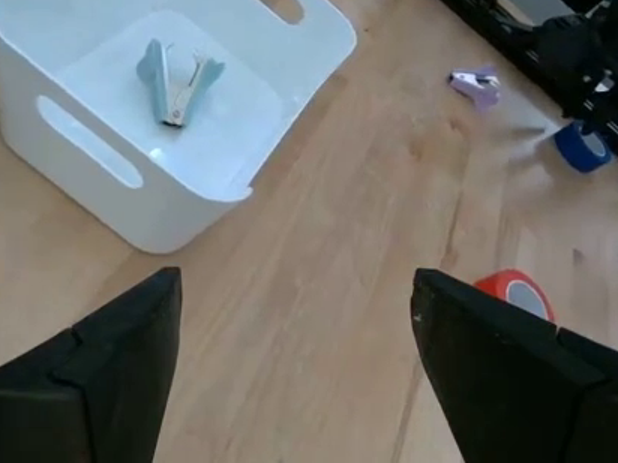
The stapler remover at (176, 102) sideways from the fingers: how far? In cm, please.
The horizontal offset in the image from the tool tip to the stapler remover at (176, 102) is 6 cm left.

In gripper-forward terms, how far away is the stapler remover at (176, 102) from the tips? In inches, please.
The approach depth from the fingertips to the stapler remover at (176, 102) is about 8 in.

